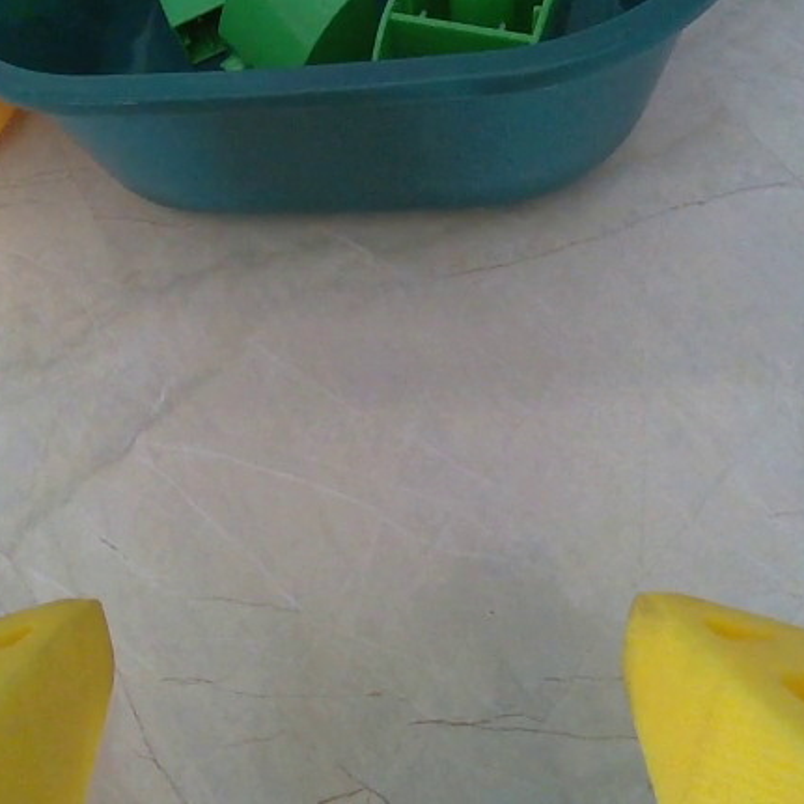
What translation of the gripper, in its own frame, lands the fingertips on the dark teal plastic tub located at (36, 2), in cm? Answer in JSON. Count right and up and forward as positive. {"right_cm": -7.8, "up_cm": 7.2, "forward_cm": 12.5}
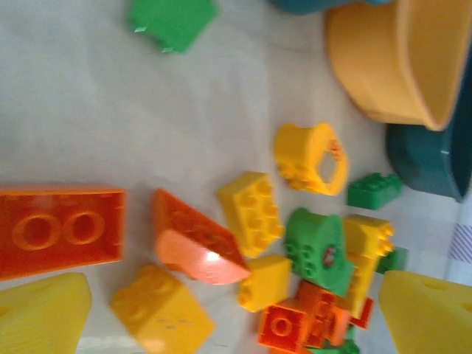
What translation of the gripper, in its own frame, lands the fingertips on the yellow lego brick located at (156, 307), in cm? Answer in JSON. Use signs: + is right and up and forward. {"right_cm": -3.6, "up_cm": -4.1, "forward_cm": 2.6}
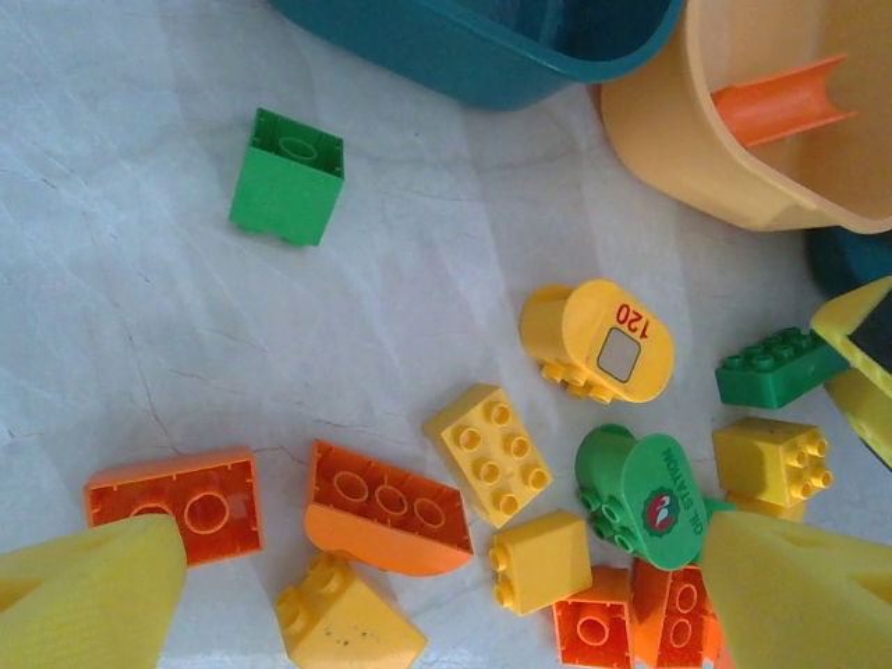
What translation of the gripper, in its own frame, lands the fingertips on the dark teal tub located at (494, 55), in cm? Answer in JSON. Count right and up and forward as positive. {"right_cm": 1.8, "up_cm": 7.7, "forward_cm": 13.1}
